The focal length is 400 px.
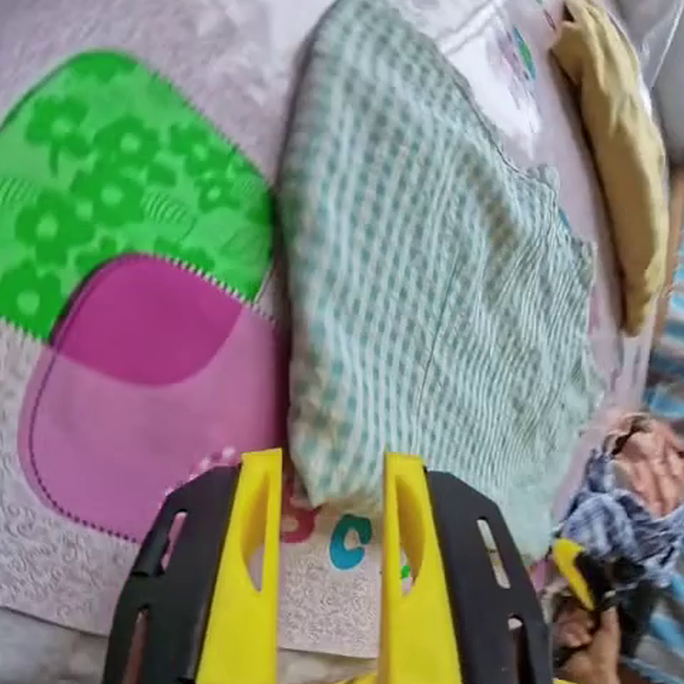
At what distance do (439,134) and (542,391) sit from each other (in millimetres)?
311

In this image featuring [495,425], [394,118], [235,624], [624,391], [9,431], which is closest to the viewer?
[235,624]

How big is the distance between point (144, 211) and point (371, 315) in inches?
5.51

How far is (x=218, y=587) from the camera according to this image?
0.219 feet

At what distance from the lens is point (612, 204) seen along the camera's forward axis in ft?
2.122

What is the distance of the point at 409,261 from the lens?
0.910 ft

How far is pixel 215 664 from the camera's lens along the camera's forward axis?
5.1 centimetres

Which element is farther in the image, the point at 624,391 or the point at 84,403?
the point at 624,391

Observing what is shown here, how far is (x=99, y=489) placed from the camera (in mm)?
156

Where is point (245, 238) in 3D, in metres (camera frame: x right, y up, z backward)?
(-0.049, 0.055, -0.208)

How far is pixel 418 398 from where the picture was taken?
288 mm

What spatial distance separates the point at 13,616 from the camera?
120mm

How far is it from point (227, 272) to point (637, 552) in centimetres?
117.2

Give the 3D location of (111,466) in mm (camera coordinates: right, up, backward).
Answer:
(-107, -52, -160)

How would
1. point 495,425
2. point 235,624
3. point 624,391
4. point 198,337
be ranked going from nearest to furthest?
point 235,624
point 198,337
point 495,425
point 624,391

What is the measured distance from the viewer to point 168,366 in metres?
0.180

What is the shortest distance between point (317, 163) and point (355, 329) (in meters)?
0.095

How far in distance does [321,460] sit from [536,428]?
0.364m

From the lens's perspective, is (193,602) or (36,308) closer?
(193,602)

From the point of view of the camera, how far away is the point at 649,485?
0.812 m

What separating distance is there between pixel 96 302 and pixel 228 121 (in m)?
0.115

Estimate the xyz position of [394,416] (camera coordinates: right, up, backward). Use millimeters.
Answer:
(34, -47, -257)

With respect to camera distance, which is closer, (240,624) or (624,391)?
(240,624)
